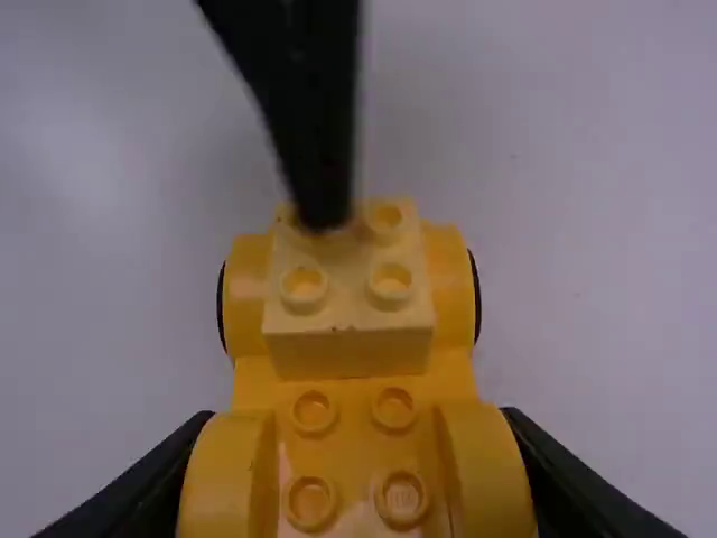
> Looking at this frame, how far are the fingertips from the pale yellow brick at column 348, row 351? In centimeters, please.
2.6
